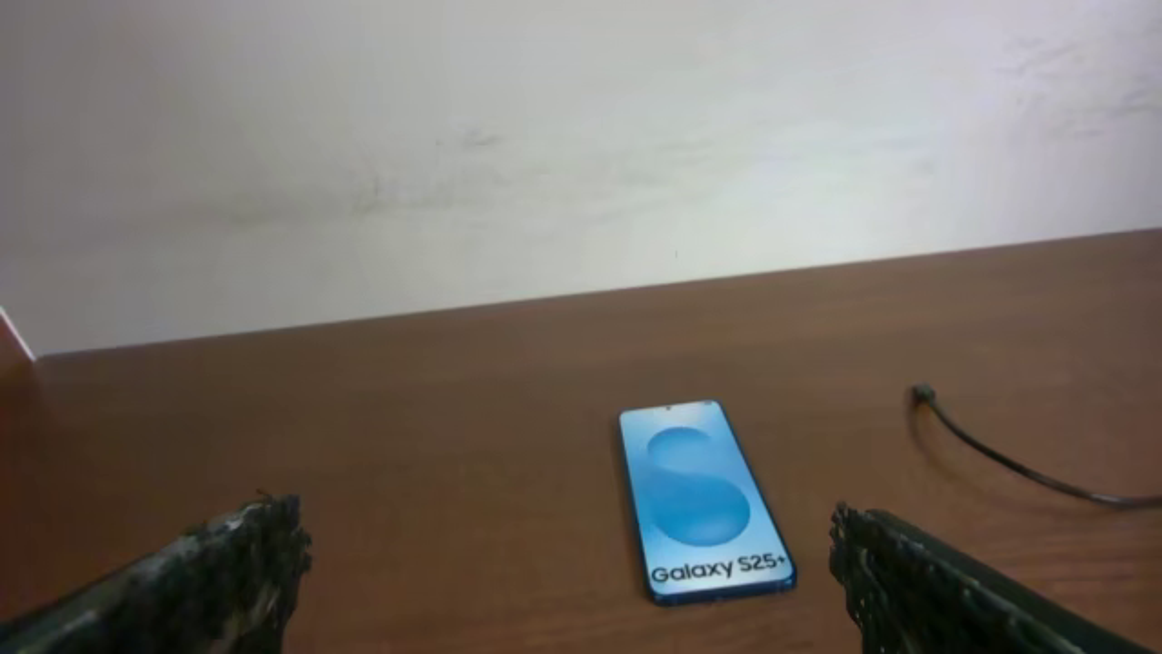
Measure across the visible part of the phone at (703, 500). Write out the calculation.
Real span ≈ 7.3 cm
Opposite edges: (636, 512), (759, 491)
Apparent span = √((759 - 636)² + (512 - 491)²) = 125 px
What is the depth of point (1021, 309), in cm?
51.3
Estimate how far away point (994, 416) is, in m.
0.391
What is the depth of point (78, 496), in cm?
41.8
